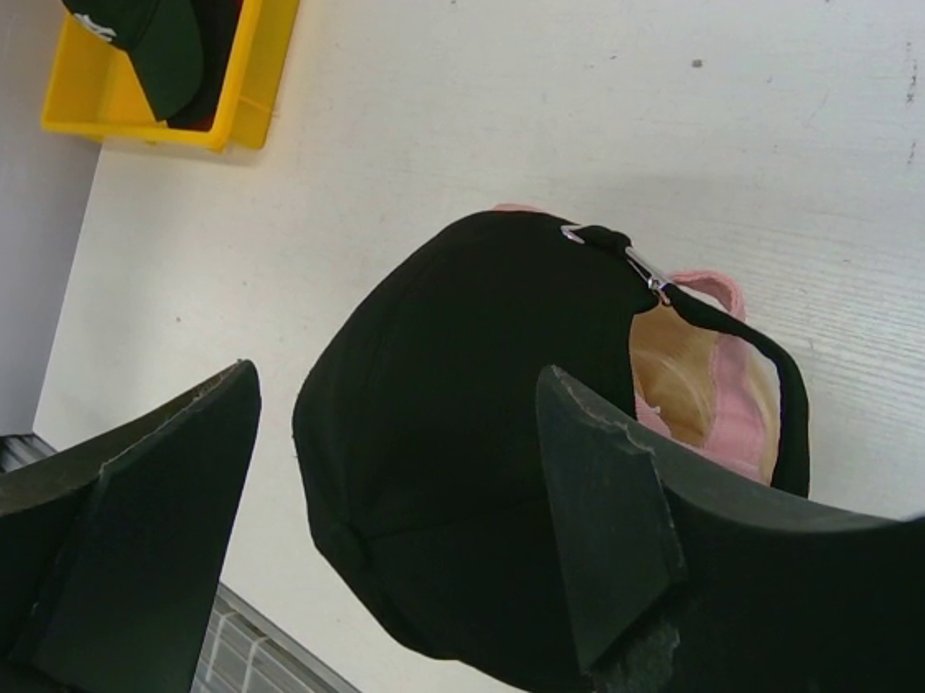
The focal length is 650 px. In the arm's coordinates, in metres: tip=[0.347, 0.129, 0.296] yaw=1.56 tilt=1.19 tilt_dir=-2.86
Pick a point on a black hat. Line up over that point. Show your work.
Black hat: pixel (417, 441)
Going straight down, the gripper lands at: (486, 392)
Offset right in the image: about -0.020 m
Offset up in the image: about -0.013 m
Image right, in the arm's axes = (cos(yaw), sin(yaw)) = (cos(1.56), sin(1.56)) = (0.011, 1.000)
Image up, in the arm's axes = (-sin(yaw), cos(yaw)) = (-1.000, 0.011)
Move = offset right * image right + offset up * image up = -0.020 * (0.011, 1.000) + (-0.013) * (-1.000, 0.011) = (0.013, -0.020) m
Target = tip + move = (0.347, 0.129) + (0.013, -0.020) = (0.360, 0.109) m
Distance to move = sqrt(0.013^2 + (-0.020)^2) = 0.024 m
Lined up before moving (within 0.02 m)? 0.024 >= 0.02, so no
